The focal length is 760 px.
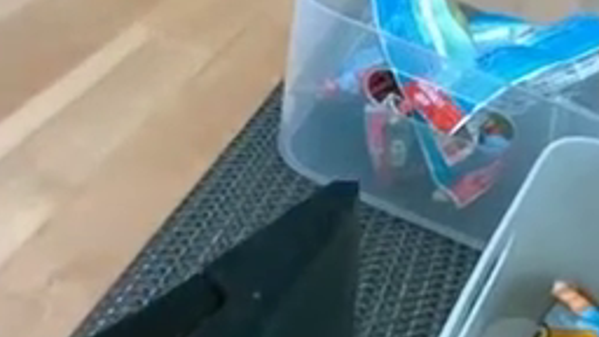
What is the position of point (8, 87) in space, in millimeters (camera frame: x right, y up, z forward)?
(-120, 35, 332)

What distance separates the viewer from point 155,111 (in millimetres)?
342

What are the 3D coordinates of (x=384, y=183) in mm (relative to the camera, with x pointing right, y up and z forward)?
(36, -6, 316)

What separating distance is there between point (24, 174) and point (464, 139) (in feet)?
0.539

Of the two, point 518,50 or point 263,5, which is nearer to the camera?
point 518,50

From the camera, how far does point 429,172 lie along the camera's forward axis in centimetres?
30.2

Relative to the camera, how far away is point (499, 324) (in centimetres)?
27.8

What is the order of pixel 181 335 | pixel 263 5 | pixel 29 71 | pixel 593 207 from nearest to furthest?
pixel 181 335 → pixel 593 207 → pixel 29 71 → pixel 263 5

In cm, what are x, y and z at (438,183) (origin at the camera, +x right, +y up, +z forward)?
(5.7, -0.6, 30.4)

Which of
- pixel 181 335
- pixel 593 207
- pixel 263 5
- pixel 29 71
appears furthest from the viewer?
pixel 263 5

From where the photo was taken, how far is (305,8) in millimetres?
281

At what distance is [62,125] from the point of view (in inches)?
12.64

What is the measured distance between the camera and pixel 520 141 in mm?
277

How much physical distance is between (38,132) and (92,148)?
2.2 centimetres

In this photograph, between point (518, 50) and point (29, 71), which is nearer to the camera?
point (518, 50)

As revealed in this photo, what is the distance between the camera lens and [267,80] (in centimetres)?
38.0

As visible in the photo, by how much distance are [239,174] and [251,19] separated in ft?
0.436

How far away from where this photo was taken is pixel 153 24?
1.296 ft

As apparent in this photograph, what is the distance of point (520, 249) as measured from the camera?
25.5 centimetres

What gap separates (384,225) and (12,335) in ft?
0.464

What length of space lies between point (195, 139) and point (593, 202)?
0.166m

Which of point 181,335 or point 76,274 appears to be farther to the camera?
point 76,274

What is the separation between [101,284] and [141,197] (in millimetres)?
44
